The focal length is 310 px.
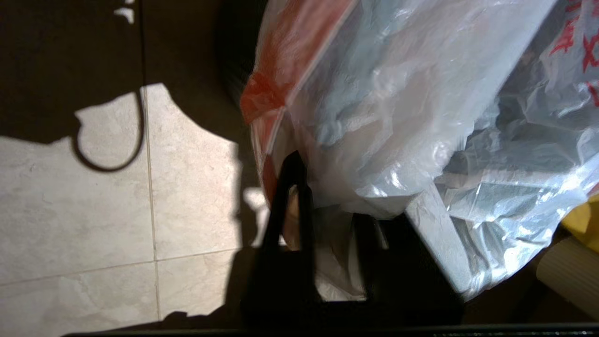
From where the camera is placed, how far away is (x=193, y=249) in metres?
0.438

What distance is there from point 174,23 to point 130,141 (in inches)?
5.37

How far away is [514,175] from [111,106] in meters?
0.365

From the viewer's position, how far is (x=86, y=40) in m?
0.287

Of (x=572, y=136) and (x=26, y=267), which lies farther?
(x=26, y=267)

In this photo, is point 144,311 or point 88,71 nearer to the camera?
point 88,71

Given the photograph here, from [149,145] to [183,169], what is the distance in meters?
0.048

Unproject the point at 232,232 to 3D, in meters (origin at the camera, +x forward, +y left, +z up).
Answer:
(0.453, 0.098, -0.087)

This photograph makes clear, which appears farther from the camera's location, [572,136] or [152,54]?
[152,54]

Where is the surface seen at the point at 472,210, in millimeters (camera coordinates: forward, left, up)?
(196, -114, -24)

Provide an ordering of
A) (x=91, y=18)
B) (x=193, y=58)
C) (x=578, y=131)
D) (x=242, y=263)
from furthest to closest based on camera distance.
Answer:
(x=242, y=263) → (x=193, y=58) → (x=91, y=18) → (x=578, y=131)

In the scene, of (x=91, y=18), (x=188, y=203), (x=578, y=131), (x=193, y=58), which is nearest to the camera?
(x=578, y=131)

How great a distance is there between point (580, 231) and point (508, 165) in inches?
26.91

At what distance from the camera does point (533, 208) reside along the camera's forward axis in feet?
0.612

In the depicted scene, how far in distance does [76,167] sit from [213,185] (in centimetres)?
15.1

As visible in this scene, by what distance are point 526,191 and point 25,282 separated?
1.690 feet

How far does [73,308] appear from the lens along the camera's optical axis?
0.403m

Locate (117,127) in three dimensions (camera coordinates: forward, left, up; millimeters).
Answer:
(331, 197, 50)

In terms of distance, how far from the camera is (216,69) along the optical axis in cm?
34.4

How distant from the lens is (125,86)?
0.317 m

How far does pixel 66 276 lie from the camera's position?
0.381 meters

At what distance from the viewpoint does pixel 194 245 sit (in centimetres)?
43.6

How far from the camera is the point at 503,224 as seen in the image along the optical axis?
0.641ft
